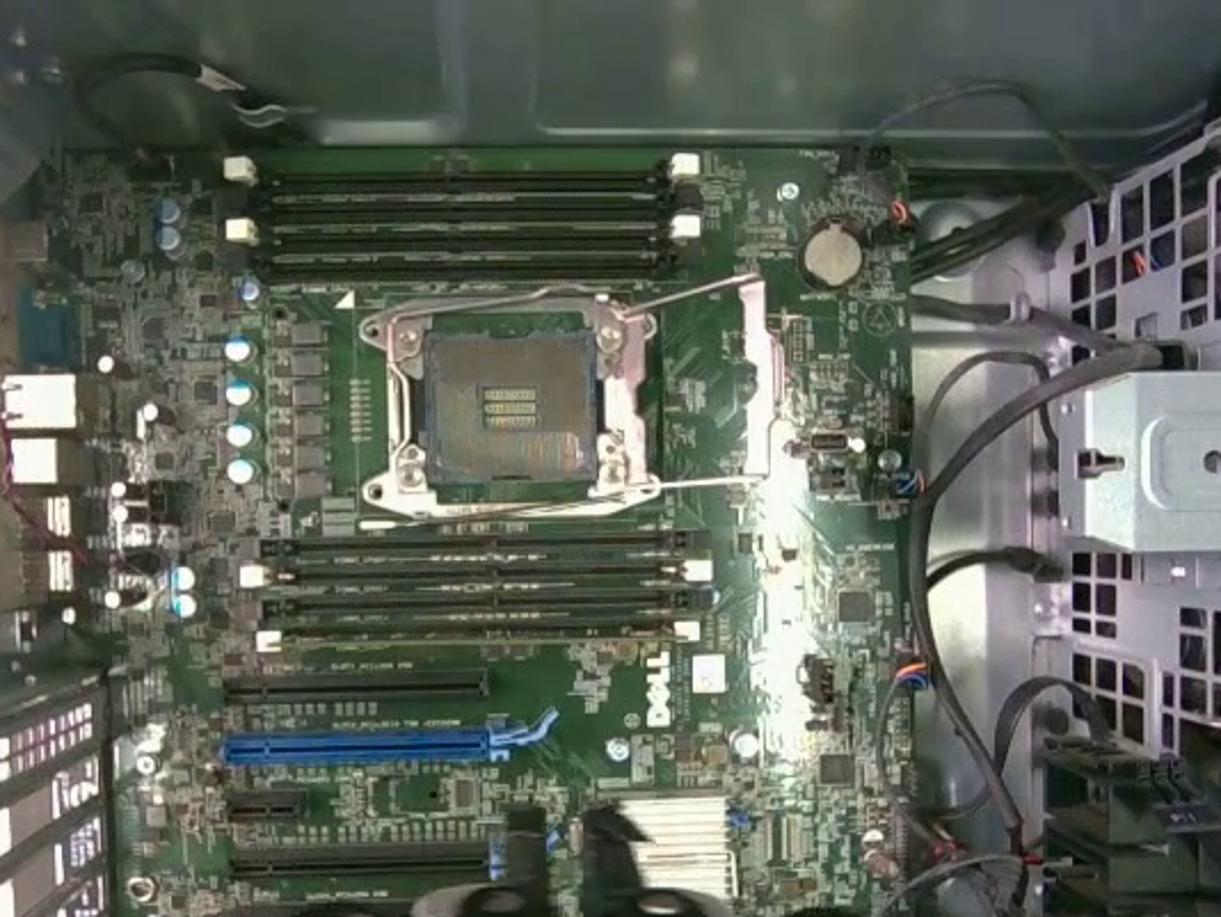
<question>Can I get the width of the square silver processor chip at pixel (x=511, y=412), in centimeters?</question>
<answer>5.9 centimeters</answer>
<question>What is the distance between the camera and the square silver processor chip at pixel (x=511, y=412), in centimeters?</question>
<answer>31.1 centimeters</answer>
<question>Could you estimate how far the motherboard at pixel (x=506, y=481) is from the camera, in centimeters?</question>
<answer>31.2 centimeters</answer>
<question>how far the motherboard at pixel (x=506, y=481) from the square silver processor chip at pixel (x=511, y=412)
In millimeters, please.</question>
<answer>24 millimeters</answer>
